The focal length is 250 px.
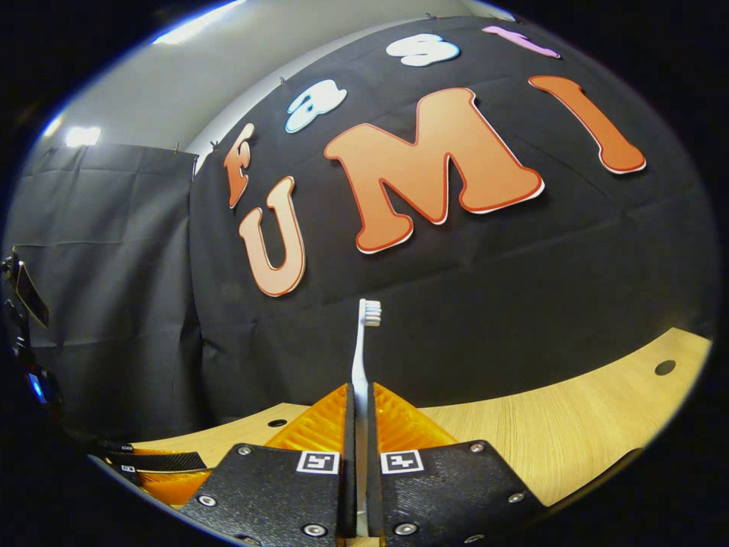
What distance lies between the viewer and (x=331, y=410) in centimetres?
10.4

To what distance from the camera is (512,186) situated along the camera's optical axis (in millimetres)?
302

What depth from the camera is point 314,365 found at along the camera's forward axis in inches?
21.32

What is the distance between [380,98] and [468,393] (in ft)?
2.32

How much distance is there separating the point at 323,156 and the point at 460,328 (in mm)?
503

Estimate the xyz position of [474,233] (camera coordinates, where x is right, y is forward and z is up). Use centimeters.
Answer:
(17.2, 35.0, 7.1)

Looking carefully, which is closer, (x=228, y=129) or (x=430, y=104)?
(x=430, y=104)

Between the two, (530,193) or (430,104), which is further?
(430,104)

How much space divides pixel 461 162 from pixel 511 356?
0.37 meters

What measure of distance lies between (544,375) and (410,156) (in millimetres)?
487

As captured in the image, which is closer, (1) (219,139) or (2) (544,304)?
(2) (544,304)

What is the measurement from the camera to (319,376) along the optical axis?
53.3cm

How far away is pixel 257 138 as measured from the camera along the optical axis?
0.69 m

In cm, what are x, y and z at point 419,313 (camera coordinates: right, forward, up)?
(9.6, 41.2, -7.8)

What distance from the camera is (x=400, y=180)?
40.4 centimetres

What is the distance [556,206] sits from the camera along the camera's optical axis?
27.0 centimetres

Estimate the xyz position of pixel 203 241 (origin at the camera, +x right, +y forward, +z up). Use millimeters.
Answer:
(-677, 861, 157)

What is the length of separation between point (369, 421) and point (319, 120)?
0.69m

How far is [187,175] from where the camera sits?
37.86 inches

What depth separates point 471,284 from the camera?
361 mm

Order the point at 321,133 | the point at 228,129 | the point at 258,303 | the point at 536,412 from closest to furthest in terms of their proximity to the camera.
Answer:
1. the point at 536,412
2. the point at 321,133
3. the point at 258,303
4. the point at 228,129

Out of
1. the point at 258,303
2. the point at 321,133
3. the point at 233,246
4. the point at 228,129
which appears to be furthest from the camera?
the point at 228,129

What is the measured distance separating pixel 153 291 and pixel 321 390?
0.81 metres
